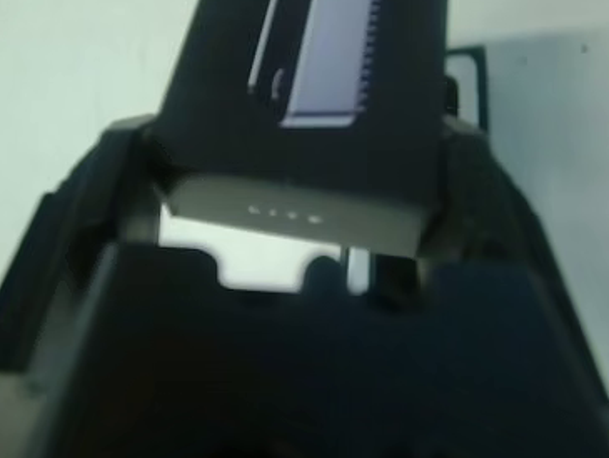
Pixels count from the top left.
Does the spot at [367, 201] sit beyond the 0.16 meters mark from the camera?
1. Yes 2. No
2
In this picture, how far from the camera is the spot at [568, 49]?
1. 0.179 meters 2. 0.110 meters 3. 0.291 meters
1
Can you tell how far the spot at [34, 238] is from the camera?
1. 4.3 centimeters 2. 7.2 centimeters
2
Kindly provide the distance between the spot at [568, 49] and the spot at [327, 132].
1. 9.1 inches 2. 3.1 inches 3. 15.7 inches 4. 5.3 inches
4
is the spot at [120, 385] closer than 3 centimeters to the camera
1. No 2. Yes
1
